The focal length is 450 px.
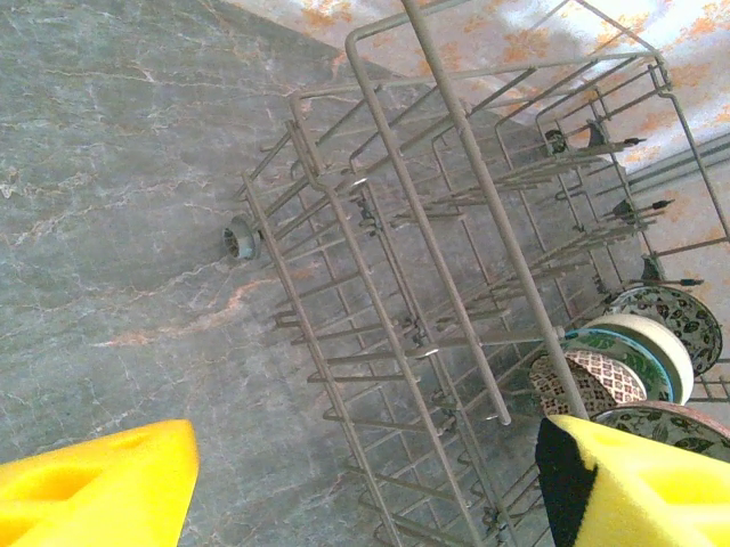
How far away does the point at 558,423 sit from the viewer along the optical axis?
0.084 metres

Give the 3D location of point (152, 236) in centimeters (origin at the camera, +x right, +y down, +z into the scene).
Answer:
(-15.3, -2.8, 32.9)

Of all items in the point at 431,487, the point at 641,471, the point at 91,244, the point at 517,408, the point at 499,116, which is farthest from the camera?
the point at 499,116

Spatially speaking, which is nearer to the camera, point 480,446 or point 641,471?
point 641,471

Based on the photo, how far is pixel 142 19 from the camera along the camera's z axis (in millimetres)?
362

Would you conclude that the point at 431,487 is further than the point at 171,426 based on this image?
Yes

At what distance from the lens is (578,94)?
55.5cm

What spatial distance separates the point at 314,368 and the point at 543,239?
1.210 feet

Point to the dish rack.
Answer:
(342,239)

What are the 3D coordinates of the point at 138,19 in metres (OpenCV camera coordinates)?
(-0.179, -0.207, 0.361)

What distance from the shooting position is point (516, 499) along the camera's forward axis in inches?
17.52

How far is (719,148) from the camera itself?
668 mm

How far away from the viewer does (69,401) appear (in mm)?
280

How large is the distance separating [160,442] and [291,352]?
0.947 ft

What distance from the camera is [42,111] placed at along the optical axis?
0.309 metres

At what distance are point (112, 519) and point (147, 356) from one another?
26.8 centimetres

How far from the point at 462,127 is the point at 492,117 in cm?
46.6

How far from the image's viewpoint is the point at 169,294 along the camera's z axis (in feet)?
1.071
